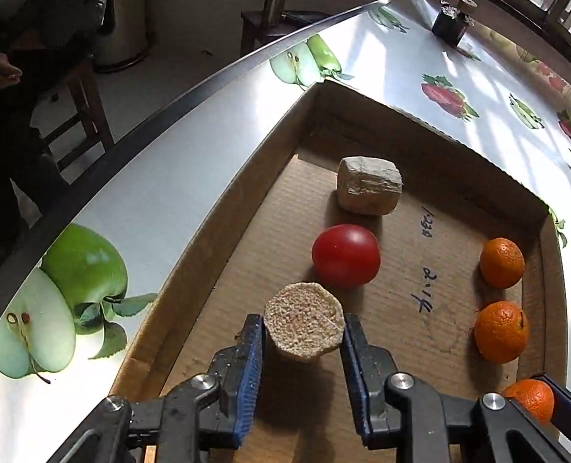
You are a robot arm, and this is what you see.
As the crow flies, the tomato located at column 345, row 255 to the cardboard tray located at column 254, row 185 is 5.7 cm.
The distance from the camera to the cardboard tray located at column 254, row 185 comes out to 15.4 cm.
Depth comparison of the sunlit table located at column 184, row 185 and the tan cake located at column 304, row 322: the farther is the sunlit table.
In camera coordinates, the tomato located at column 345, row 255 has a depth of 13.4 cm.
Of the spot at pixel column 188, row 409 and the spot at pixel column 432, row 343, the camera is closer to the spot at pixel column 188, row 409.
